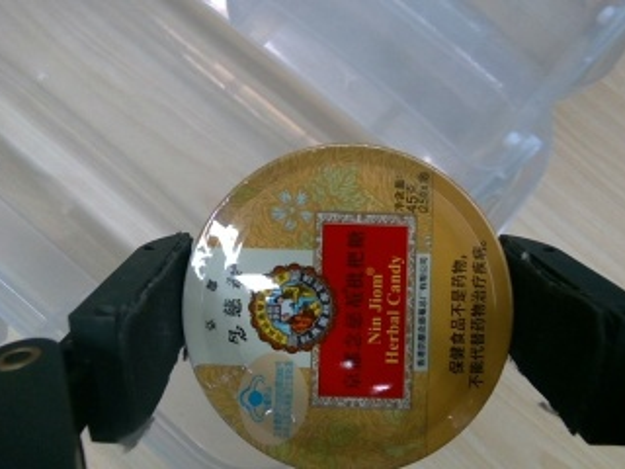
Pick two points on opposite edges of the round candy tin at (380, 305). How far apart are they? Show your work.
True span ≈ 6.0 cm
Opposite edges: (184, 305), (510, 305)
Span in pixels = 510 − 184 = 326 px
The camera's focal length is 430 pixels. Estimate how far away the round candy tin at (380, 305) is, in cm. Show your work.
Depth = focal length × true span / span in pixels = 430 × 6.0 / 326 = 7.9 cm
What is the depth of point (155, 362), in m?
0.073
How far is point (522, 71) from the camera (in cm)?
28.6
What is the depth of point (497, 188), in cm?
26.9
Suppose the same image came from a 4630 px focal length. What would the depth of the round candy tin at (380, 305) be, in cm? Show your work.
Depth = focal length × true span / span in pixels = 4630 × 6.0 / 326 = 85.2 cm
